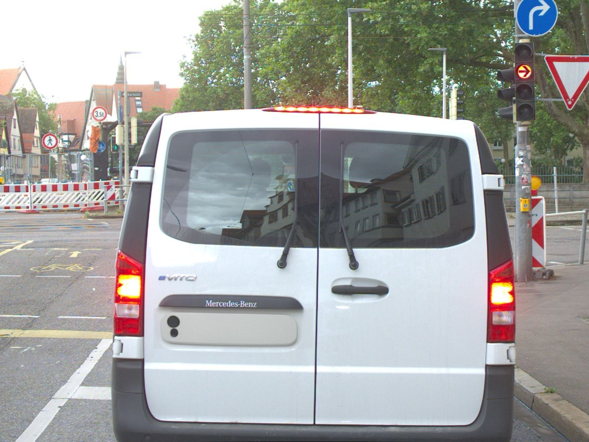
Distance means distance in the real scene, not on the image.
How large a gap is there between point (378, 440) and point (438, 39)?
36.5 metres

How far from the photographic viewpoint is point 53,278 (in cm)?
1788

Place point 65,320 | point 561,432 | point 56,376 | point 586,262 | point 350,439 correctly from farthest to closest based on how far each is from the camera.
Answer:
point 586,262
point 65,320
point 56,376
point 561,432
point 350,439

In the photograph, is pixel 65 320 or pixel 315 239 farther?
pixel 65 320

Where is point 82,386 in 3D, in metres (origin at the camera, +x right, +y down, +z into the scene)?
(-1.59, 1.24, 9.47)

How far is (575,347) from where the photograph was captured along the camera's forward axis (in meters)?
11.2

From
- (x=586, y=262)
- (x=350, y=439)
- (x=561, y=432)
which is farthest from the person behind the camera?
(x=586, y=262)

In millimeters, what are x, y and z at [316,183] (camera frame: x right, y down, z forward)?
(97, -160, 5484)

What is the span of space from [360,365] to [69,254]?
17.4m

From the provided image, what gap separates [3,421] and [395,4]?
114ft

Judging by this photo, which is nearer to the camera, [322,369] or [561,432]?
[322,369]

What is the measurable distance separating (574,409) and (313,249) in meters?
3.55

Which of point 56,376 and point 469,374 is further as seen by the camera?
point 56,376

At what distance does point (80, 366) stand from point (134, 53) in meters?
30.6

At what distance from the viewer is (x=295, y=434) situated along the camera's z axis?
5.48 meters

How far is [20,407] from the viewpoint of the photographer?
8.50m

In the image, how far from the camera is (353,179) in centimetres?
549

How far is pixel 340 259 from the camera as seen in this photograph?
544cm

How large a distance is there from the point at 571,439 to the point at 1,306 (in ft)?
27.1

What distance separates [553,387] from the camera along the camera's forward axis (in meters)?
9.07

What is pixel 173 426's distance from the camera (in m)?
5.45

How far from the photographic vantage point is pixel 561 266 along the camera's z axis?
21634 mm

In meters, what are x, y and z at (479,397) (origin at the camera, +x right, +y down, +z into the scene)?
(0.80, 0.76, 5.47)
